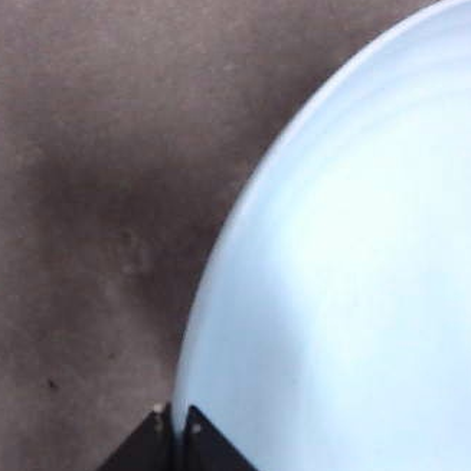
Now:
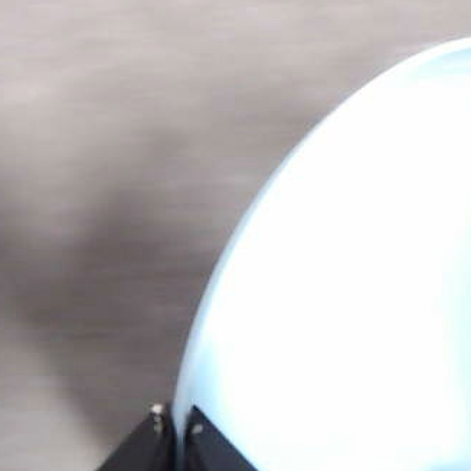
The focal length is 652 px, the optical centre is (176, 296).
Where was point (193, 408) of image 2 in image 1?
on the gripper
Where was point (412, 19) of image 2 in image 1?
out of view
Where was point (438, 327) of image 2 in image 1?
out of view
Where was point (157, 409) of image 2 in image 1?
on the gripper
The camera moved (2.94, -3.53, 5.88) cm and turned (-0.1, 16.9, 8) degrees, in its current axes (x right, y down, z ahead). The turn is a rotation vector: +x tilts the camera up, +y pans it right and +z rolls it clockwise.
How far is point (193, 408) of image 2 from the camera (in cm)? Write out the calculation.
Match in image 1: it moves with the camera, so can't triangulate
Depth ≈ 12.7 cm
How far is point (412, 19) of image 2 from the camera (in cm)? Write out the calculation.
Match in image 1: out of view, so can't triangulate
Depth ≈ 34.4 cm
